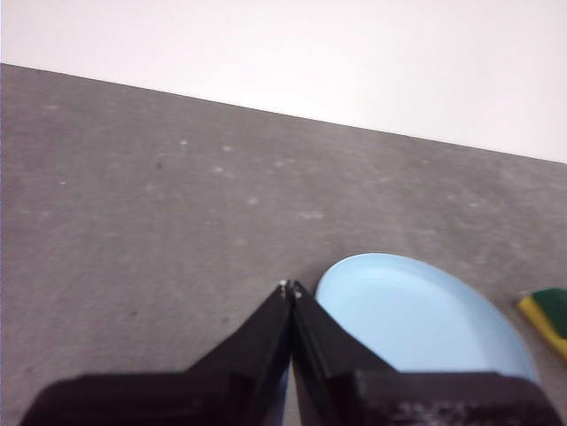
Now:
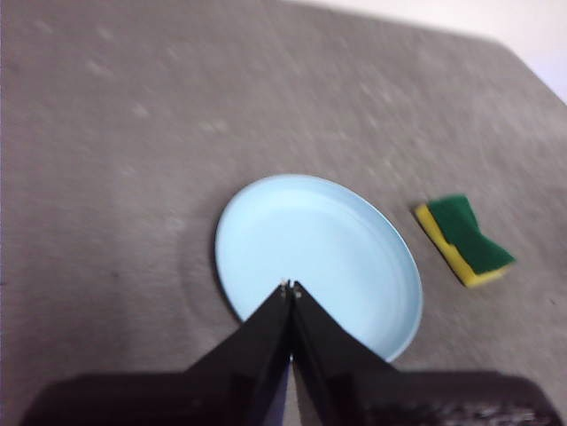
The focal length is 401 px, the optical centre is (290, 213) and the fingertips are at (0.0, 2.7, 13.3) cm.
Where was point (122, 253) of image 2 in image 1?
[233, 303]
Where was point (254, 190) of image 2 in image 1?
[350, 261]
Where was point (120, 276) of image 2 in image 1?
[229, 321]
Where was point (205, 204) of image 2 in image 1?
[304, 273]
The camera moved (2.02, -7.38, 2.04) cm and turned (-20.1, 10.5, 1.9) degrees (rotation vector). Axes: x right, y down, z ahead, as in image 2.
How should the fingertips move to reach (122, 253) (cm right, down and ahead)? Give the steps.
Match in image 1: (233, 303)
Lens distortion: small
With the camera's turn undone = (233, 303) rotated by (20.1, -10.5, -1.9) degrees = (157, 164)
Disparity in y = 164 - 253 = -89 px
Pixels from centre = 164 - 213 = -49 px
Depth = (focal length · move down - pixels from centre · move ahead) / disparity = (401 · (-7.38) - (-49) · 2.04) / (-89) = (-2959.38 - (-99.96)) / (-89) = -2859.42 / (-89) = 32.1 cm
Right of the camera = (x - centre x) · depth / focal length = (122 - 290) · 32.1 / 401 = -13.4 cm
Down from the camera = (y - centre y) · depth / focal length = (253 - 213) · 32.1 / 401 = 3.2 cm
Offset = (right, down, depth) - fingertips = (-13.4, 3.2, 32.1) - (0.0, 2.7, 13.3) = (-13.4, 0.5, 18.8) cm
Would the fingertips close on that exact spot? no
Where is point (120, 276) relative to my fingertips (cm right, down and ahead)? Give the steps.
Match in image 1: (229, 321)
Lens distortion: small
With the camera's turn undone = (229, 321) rotated by (20.1, -10.5, -1.9) degrees = (155, 182)
Disparity in y = 182 - 276 = -94 px
Pixels from centre = 182 - 213 = -31 px
Depth = (focal length · move down - pixels from centre · move ahead) / disparity = (401 · (-7.38) - (-31) · 2.04) / (-94) = (-2959.38 - (-63.24)) / (-94) = -2896.14 / (-94) = 30.8 cm
Right of the camera = (x - centre x) · depth / focal length = (120 - 290) · 30.8 / 401 = -13.1 cm
Down from the camera = (y - centre y) · depth / focal length = (276 - 213) · 30.8 / 401 = 4.8 cm
Offset = (right, down, depth) - fingertips = (-13.1, 4.8, 30.8) - (0.0, 2.7, 13.3) = (-13.1, 2.1, 17.5) cm
Would the fingertips close on that exact spot? no
